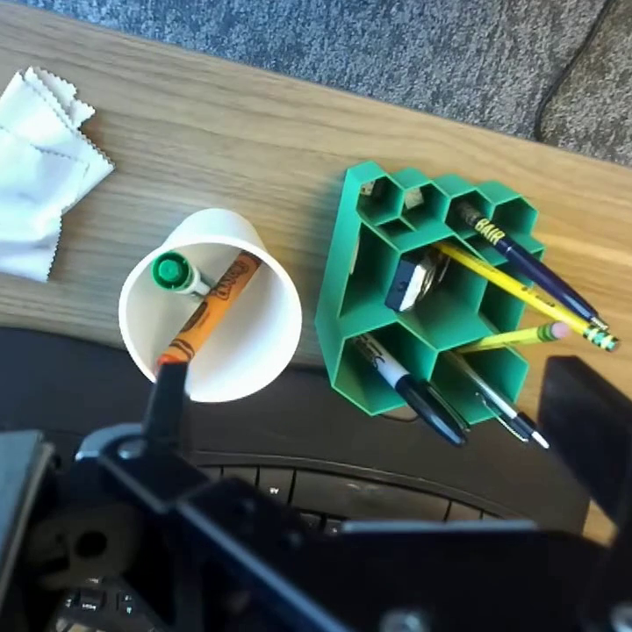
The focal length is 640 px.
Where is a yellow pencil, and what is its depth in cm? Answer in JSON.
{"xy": [598, 336], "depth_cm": 30.3}
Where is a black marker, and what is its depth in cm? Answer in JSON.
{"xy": [414, 389], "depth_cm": 35.2}
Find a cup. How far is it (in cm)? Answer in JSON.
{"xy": [247, 352], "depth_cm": 35.9}
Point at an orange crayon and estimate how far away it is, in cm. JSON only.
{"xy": [211, 310], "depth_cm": 35.4}
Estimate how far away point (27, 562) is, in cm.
9.4
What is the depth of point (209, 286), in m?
0.367
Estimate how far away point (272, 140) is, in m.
0.390
